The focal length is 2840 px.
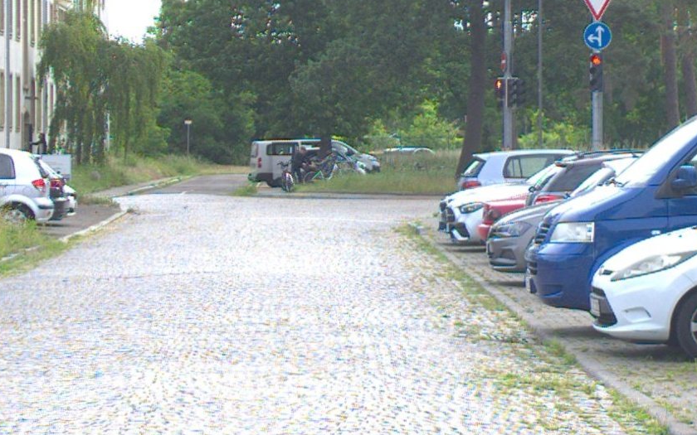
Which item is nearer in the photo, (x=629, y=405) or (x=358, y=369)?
(x=629, y=405)

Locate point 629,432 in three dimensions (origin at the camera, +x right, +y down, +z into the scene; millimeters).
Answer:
(1613, 1230, 16396)

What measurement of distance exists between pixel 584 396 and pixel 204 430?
4238mm

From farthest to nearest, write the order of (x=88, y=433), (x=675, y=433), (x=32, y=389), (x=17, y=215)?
(x=17, y=215) → (x=32, y=389) → (x=675, y=433) → (x=88, y=433)

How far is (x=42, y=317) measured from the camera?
25242 millimetres

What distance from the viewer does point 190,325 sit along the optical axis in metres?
24.0

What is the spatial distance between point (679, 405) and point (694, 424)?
1097 mm

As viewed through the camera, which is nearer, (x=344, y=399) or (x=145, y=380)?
(x=344, y=399)

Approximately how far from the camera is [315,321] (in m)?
24.9

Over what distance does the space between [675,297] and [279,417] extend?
613cm

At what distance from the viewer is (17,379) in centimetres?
1880

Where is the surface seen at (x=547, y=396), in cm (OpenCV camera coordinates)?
(130, 116, 1860)

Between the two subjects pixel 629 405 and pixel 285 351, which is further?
pixel 285 351

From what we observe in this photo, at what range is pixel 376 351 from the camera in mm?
21512

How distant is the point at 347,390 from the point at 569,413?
1.57 m

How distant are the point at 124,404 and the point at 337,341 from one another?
591 cm

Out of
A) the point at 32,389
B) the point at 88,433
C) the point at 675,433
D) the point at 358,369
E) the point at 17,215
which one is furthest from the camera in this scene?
the point at 17,215

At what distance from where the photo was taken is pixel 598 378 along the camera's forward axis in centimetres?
2025

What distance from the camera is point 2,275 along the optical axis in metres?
33.2

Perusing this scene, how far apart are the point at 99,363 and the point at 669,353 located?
4789 millimetres

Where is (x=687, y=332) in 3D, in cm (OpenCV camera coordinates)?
(253, 85, 2129)

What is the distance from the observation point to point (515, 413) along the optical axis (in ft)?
54.7

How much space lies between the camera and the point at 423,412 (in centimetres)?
1636
